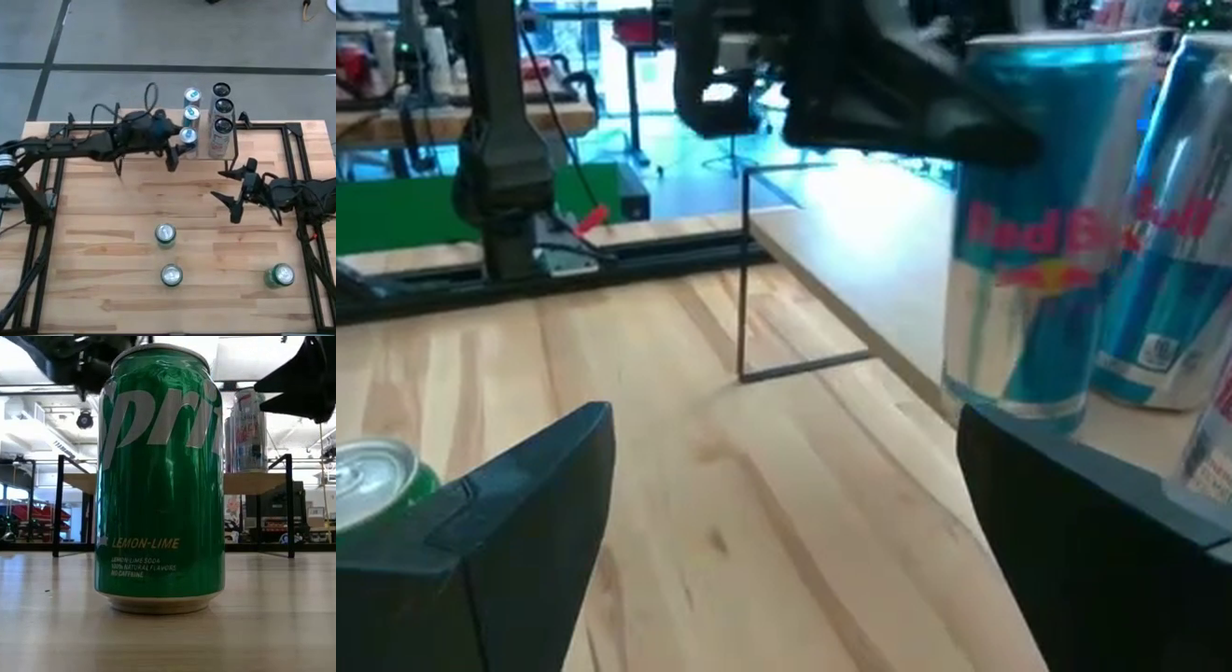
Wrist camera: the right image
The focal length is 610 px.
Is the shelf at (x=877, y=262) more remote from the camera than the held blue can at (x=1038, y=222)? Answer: yes
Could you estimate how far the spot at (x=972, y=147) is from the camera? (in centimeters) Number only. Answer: 18.4
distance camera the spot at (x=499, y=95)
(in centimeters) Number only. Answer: 51.6
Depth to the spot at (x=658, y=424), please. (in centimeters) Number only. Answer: 45.8
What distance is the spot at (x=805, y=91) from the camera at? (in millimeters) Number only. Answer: 193
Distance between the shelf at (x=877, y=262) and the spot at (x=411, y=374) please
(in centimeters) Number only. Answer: 39.8
